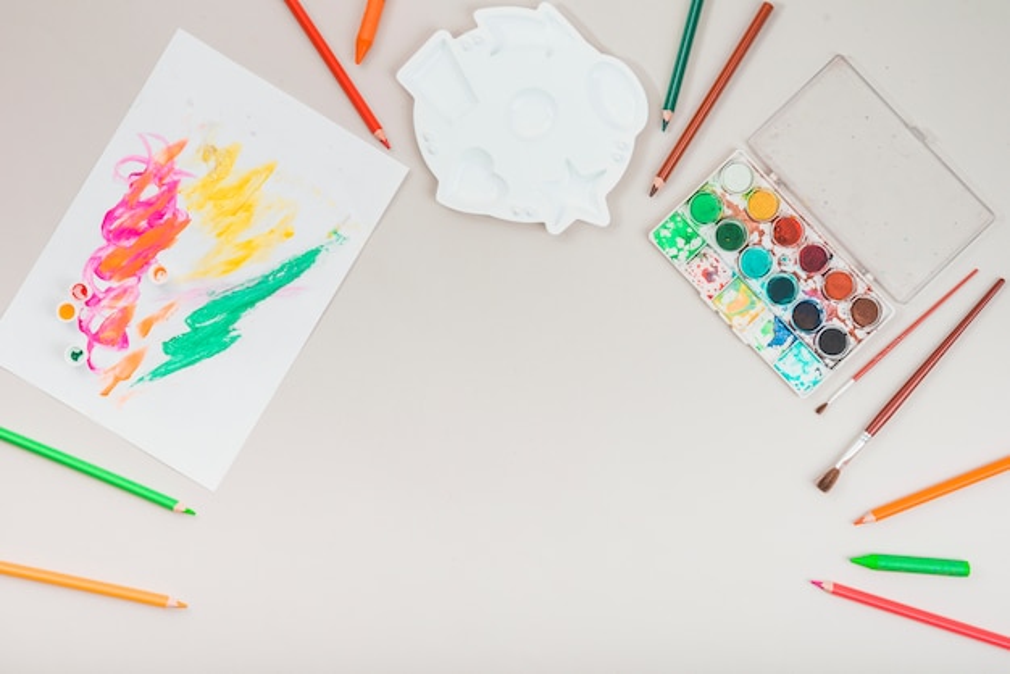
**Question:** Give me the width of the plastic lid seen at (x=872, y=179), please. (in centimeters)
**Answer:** It's about 10.4 cm across.

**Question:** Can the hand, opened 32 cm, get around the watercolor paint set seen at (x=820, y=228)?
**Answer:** yes

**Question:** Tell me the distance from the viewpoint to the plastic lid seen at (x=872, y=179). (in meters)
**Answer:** It's about 1.069 m away.

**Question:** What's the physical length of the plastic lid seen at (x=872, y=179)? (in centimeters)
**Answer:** 17.5 cm or so.

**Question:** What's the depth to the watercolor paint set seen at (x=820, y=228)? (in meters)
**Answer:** I'd estimate 1.074 m.

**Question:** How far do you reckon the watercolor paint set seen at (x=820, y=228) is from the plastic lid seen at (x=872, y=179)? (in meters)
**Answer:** roughly 0.054 m

